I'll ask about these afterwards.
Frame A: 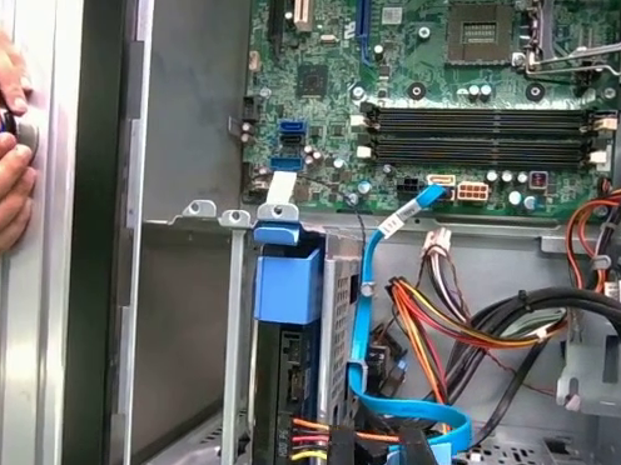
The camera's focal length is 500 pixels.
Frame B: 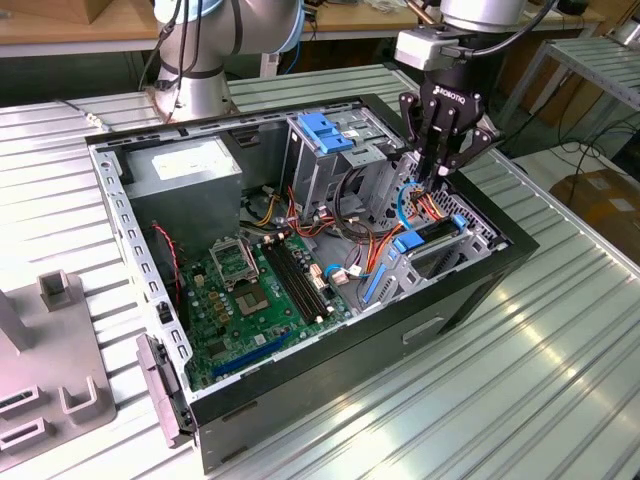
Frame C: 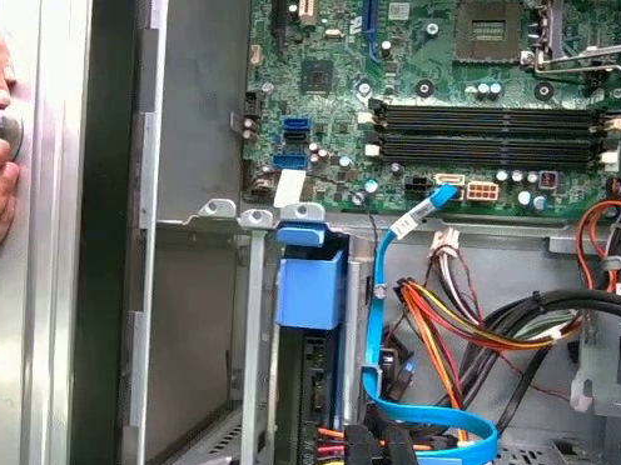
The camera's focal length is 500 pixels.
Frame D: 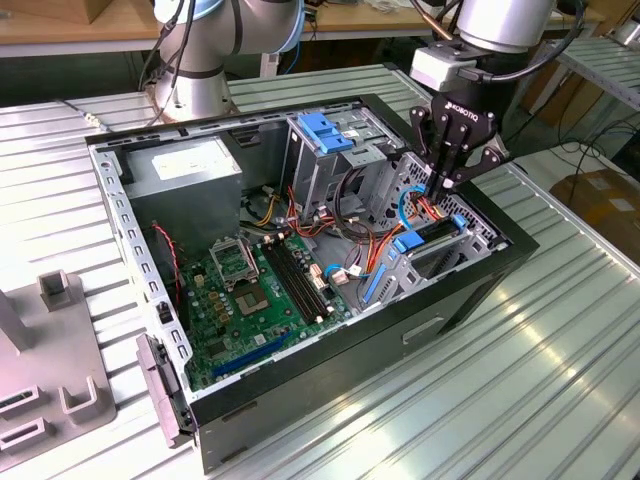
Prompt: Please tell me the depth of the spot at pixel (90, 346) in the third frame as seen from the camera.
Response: 193 millimeters

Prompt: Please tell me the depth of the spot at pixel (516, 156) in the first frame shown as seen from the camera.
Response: 309 millimeters

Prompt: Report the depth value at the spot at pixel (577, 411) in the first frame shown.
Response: 310 millimeters

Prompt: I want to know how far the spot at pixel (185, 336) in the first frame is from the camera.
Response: 299 millimeters

